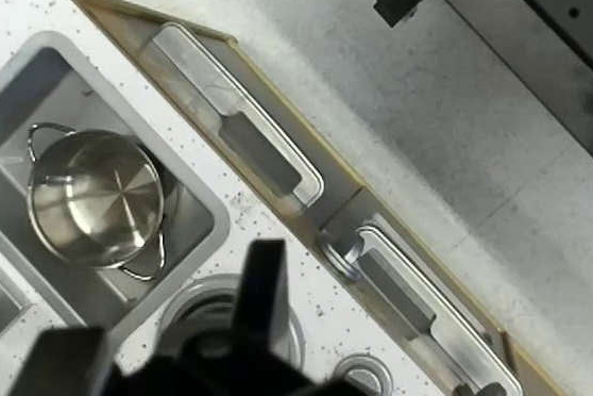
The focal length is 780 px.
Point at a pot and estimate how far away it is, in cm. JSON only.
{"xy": [95, 200], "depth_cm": 74.2}
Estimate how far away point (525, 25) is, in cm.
52.0
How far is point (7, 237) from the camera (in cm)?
73.2
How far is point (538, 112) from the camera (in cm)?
121.3
